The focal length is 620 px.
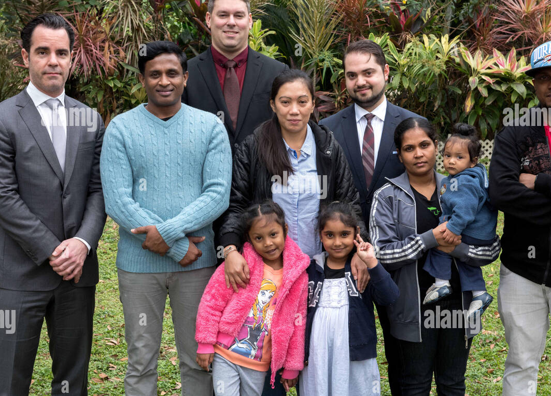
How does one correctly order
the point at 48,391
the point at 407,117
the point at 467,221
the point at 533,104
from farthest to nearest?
the point at 533,104 > the point at 48,391 > the point at 407,117 > the point at 467,221

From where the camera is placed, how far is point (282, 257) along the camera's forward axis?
347cm

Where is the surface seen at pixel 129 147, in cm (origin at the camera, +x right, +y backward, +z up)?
(-81, -349, 28)

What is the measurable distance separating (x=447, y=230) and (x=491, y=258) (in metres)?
0.35

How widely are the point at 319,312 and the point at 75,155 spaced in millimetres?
1637

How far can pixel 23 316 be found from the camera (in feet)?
11.2

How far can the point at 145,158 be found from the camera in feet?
11.5

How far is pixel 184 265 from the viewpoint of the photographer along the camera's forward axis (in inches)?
139

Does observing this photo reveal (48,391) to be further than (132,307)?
Yes

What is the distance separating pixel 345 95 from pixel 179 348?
639 centimetres

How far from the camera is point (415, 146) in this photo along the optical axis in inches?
137

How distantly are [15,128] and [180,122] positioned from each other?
2.92ft

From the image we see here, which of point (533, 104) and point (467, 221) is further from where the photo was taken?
point (533, 104)

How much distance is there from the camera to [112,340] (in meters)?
5.72

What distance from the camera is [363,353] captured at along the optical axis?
338 cm

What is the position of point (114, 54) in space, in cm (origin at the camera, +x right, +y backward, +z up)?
(-245, -959, 218)

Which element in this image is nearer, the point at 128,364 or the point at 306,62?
the point at 128,364

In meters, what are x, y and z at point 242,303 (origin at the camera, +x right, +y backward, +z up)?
(-0.18, -3.35, -0.57)

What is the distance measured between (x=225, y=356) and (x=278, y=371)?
1.08 feet

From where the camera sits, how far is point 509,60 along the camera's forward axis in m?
8.99

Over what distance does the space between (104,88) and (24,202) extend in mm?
6611

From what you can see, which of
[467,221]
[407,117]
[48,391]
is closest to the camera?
[467,221]

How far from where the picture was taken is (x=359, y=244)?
3.34m
